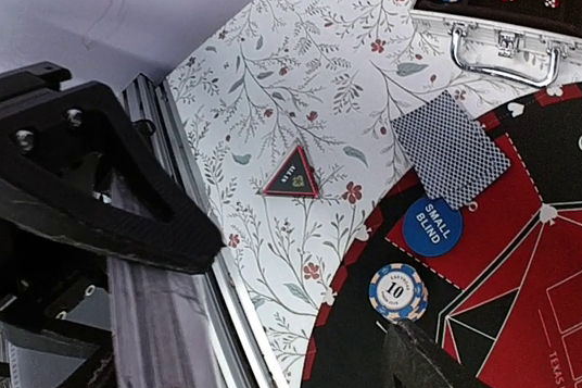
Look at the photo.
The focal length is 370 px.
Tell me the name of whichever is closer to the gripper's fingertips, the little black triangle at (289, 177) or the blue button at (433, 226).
The blue button
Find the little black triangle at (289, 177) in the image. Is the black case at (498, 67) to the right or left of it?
Right
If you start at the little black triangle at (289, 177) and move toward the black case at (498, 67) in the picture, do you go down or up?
Up
